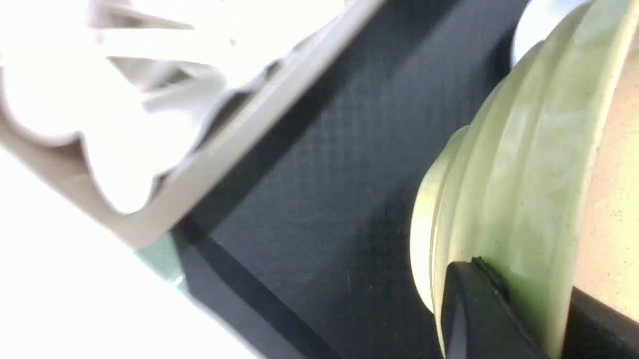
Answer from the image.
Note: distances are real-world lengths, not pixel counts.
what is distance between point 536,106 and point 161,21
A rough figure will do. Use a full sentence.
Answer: A string stretched from point 536,106 to point 161,21 would measure 0.17 m.
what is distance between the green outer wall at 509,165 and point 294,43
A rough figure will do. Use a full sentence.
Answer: A string stretched from the green outer wall at 509,165 to point 294,43 would measure 0.13 m.
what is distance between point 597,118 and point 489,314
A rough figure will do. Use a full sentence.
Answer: A string stretched from point 597,118 to point 489,314 would measure 0.04 m.
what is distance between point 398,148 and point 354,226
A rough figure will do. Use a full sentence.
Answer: A string stretched from point 398,148 to point 354,226 would measure 0.06 m.
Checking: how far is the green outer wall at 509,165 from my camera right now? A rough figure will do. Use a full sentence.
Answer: The green outer wall at 509,165 lies at roughly 0.10 m from the camera.
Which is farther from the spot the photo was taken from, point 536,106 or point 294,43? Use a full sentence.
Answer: Comparing point 294,43 and point 536,106, the more distant object is point 294,43.
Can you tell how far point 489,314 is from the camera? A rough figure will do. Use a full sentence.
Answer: The range from the camera to point 489,314 is 0.09 m.
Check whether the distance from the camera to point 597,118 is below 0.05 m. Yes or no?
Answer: No
